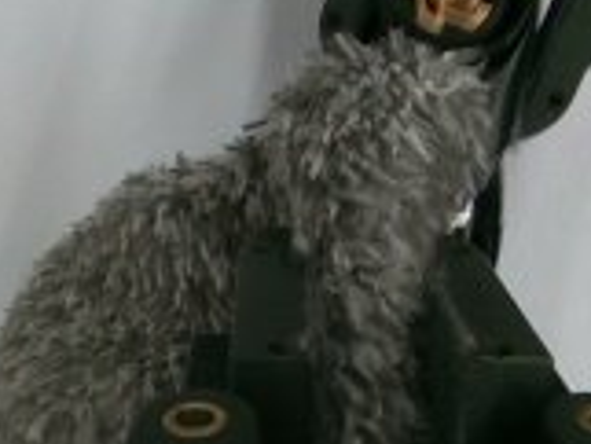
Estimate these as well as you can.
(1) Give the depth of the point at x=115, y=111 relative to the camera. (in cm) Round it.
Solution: 20 cm
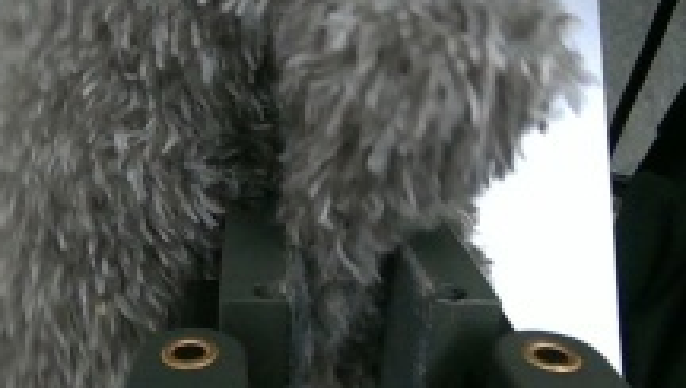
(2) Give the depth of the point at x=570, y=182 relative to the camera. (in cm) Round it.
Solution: 27 cm
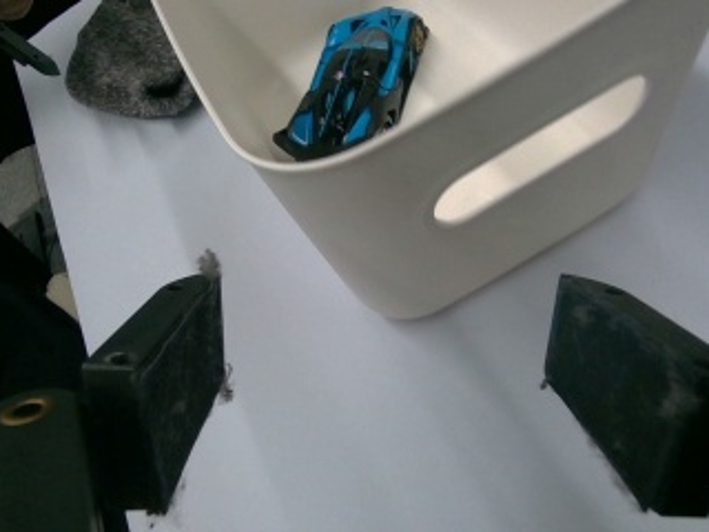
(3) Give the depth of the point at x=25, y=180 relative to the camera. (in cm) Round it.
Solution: 158 cm
